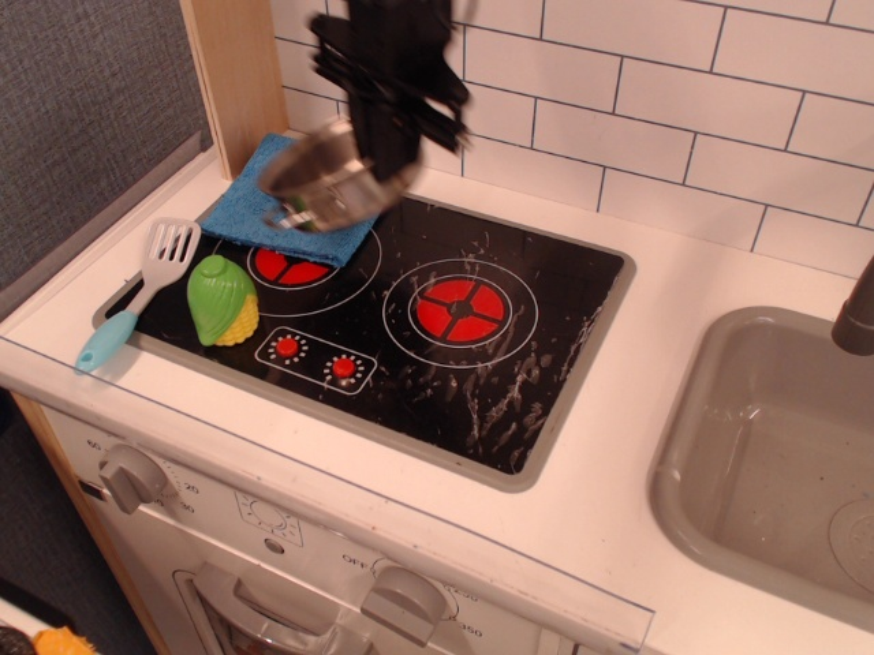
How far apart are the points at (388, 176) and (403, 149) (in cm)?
1.6
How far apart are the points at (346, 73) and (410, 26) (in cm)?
5.6
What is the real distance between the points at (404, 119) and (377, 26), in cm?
4.8
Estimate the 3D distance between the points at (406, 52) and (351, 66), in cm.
4.9
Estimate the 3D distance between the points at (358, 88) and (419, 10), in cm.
5.3
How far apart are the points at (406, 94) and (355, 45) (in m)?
0.033
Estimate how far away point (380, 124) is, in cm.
41.1
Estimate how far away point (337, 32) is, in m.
0.414
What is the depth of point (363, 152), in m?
0.439
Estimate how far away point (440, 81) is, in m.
0.388
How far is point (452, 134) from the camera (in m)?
0.392
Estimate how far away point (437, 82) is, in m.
0.388
